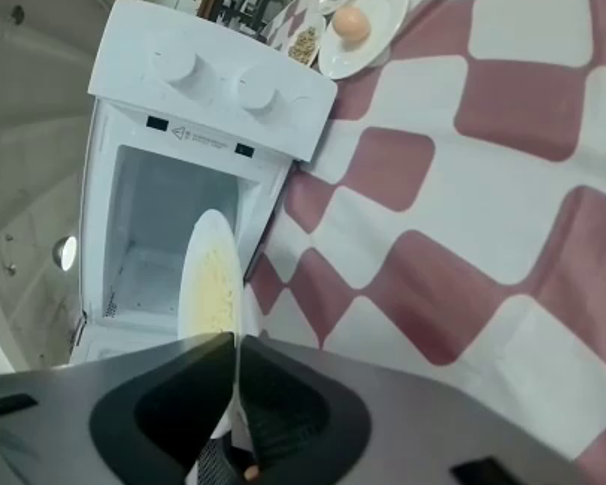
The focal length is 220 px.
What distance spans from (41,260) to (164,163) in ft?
13.243

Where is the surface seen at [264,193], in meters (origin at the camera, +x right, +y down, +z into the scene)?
(-0.048, -0.064, 0.287)

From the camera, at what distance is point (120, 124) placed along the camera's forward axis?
0.160 metres

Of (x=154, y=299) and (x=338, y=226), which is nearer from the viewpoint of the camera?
(x=338, y=226)

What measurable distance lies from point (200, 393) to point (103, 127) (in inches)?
9.88

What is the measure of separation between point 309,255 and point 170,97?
21.2 centimetres

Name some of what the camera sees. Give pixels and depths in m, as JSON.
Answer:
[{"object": "plate", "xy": [206, 278], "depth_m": 0.153}]

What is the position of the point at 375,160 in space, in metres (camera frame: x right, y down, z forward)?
(0.067, -0.072, 0.199)

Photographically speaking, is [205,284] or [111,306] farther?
[111,306]

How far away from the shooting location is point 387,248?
18.1 cm

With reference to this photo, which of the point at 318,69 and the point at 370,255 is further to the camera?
the point at 318,69

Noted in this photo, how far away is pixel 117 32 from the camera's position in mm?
95

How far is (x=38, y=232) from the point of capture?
187.5cm

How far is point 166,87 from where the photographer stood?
0.144 metres

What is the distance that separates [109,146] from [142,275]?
1.090 ft

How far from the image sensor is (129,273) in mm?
375

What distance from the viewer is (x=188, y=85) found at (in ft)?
0.501

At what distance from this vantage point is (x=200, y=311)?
0.160 meters
